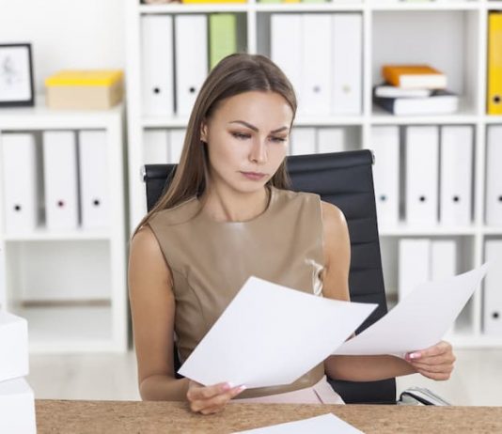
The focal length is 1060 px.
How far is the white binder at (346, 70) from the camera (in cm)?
354.7
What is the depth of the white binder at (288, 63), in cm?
352.3
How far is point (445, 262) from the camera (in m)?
3.70
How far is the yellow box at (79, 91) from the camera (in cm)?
361.3
